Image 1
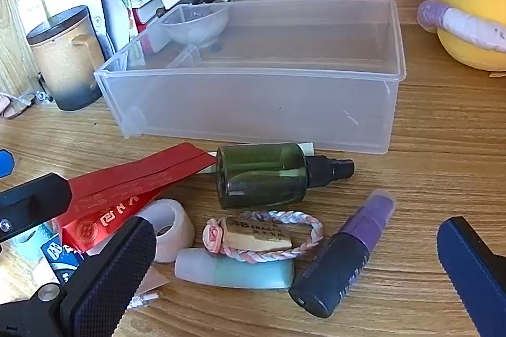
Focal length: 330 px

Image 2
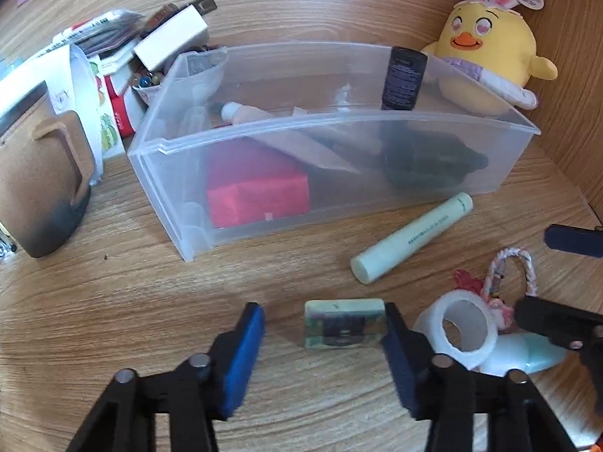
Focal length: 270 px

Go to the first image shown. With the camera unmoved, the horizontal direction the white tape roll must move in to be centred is right.
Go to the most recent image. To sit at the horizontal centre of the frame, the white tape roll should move left.
